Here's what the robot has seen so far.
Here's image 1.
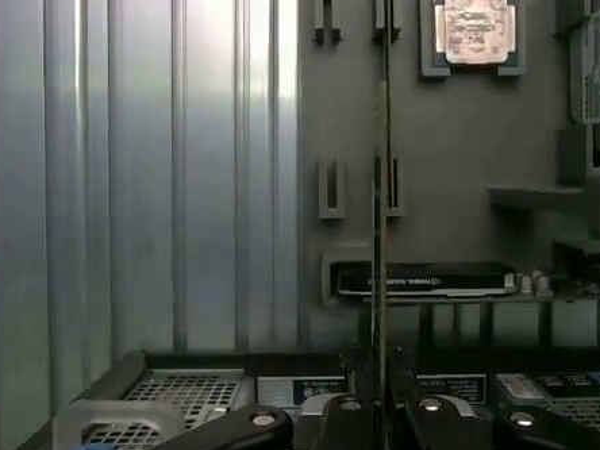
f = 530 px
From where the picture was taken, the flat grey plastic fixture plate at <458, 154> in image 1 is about 0.33 m away.
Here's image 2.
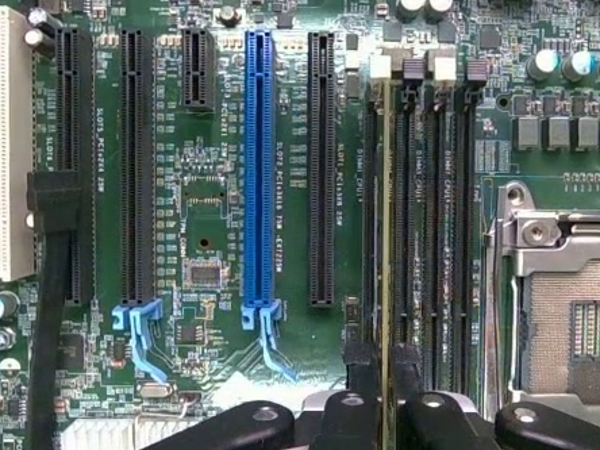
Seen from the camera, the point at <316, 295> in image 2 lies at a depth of 0.18 m.
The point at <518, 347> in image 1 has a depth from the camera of 0.34 m.
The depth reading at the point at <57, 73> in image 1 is 0.34 m.
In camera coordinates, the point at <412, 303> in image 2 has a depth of 0.18 m.
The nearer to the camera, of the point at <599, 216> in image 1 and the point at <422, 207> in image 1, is the point at <599, 216> in image 1.
